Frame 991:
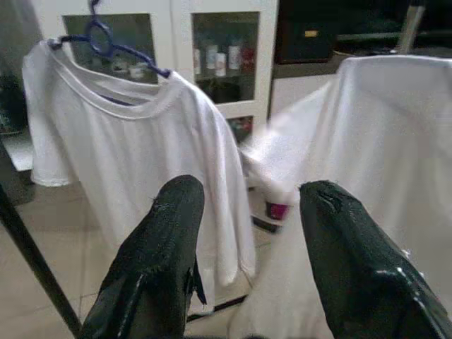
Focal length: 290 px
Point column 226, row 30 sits 38 in from the camera.
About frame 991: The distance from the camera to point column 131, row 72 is 38 in.
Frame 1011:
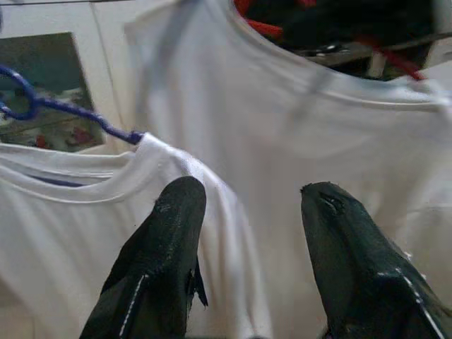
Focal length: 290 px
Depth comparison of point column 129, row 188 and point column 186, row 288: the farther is point column 129, row 188.
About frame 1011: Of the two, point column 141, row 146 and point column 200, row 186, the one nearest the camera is point column 200, row 186.
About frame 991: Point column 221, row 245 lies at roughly 19 in from the camera.
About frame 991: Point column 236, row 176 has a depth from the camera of 16 in.
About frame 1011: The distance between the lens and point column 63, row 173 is 10 in.
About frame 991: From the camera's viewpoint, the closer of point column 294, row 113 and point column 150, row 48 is point column 294, row 113.
